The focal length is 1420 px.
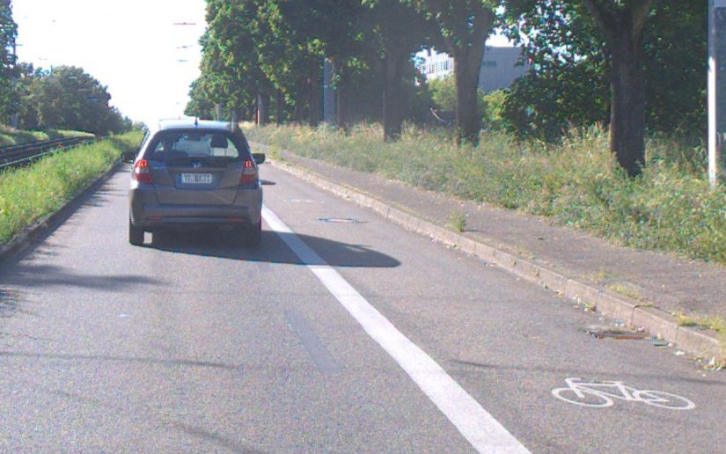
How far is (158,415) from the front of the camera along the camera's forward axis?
23.9 ft

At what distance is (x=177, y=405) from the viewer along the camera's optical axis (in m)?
7.65

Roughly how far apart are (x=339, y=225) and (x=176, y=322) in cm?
1072

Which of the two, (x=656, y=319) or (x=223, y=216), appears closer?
(x=656, y=319)

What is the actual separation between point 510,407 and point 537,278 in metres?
7.07

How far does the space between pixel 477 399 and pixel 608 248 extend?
829 cm

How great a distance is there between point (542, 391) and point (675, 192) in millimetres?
8849

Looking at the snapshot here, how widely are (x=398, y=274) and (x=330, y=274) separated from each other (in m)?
0.70

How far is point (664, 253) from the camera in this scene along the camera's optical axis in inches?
599

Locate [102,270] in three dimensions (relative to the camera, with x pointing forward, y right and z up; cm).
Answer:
(1419, -261, -43)

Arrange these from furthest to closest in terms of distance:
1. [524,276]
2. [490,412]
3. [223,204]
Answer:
[223,204], [524,276], [490,412]

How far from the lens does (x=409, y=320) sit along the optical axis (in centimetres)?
1106

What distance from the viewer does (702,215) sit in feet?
50.3

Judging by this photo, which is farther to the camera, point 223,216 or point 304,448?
point 223,216

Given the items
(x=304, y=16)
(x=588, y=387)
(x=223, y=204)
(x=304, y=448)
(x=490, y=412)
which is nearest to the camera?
(x=304, y=448)

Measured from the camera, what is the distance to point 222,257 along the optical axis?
15.9 m

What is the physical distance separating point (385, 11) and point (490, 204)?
1959cm

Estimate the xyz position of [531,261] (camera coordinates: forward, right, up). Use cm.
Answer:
(1540, 177, -34)

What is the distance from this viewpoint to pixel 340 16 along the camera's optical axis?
42.7 metres

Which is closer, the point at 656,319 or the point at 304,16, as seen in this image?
the point at 656,319

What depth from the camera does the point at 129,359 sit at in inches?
355

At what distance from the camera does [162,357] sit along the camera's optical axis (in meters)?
9.04

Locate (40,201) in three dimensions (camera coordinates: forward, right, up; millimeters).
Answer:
(20884, -4799, 334)
